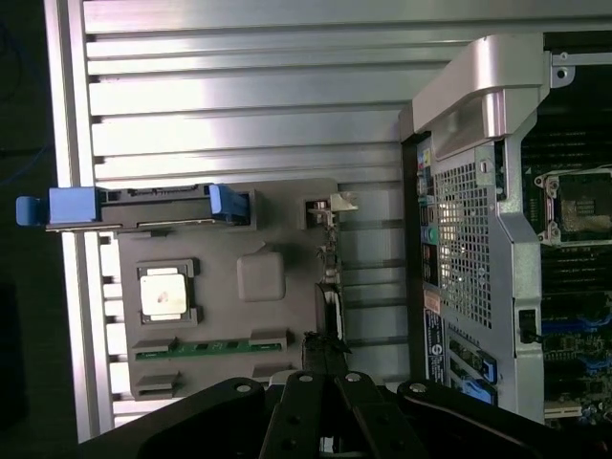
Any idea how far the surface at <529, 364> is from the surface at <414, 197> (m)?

0.185 metres

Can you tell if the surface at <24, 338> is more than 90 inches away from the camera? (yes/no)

no

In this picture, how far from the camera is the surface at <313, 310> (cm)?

37.9 centimetres

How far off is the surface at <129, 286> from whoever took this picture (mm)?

366 millimetres

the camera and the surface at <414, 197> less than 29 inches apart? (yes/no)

yes

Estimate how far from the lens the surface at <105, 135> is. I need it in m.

0.369 metres

